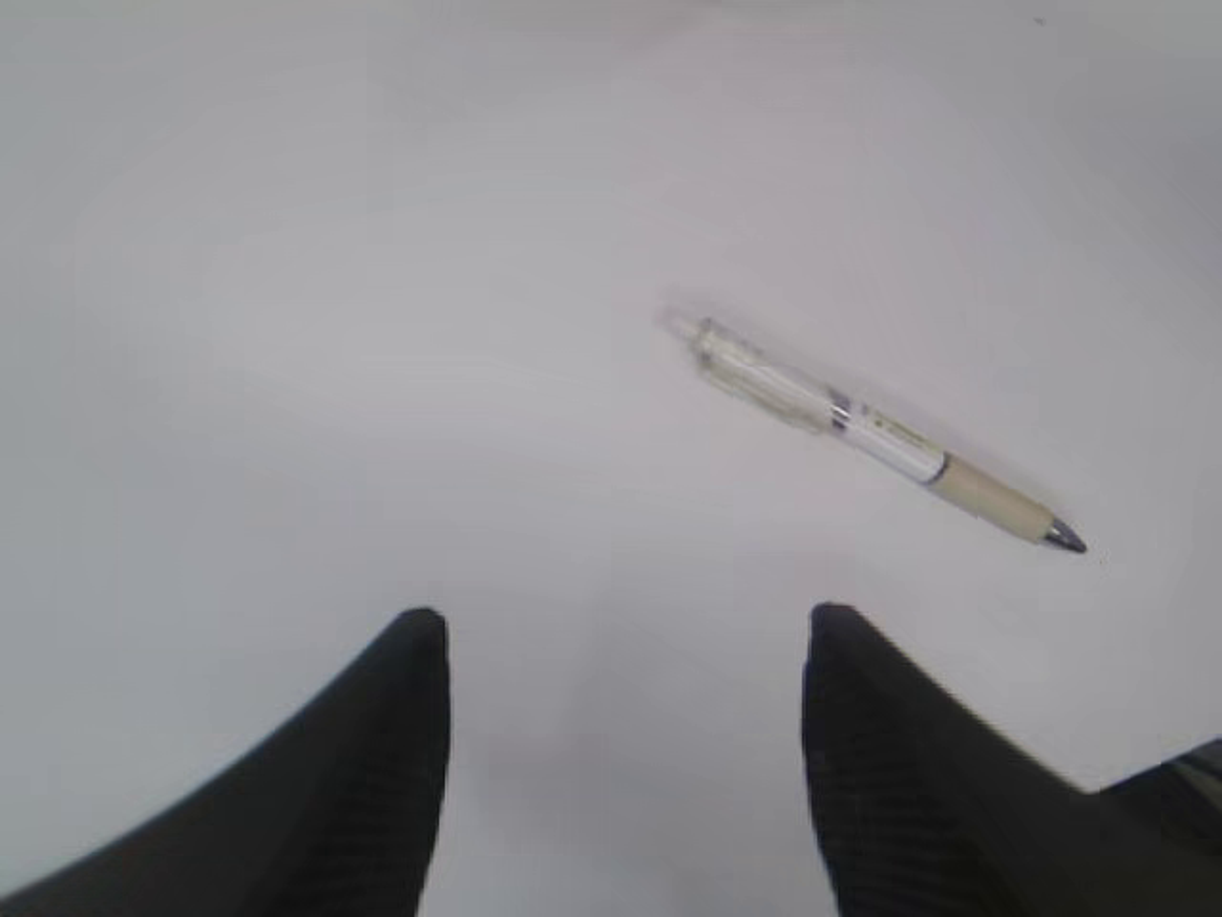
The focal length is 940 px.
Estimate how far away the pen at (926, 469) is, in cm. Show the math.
Real size ≈ 14.3 cm
Edge pixels: (669, 327), (1079, 553)
Size in the image = √((1079 − 669)² + (553 − 327)²) = 468 px
Distance from the camera = focal length × real size ÷ size in the image = 940 × 14.3 ÷ 468 = 28.7 cm
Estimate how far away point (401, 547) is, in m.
0.270
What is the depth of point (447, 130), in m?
0.274
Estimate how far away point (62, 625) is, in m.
0.259
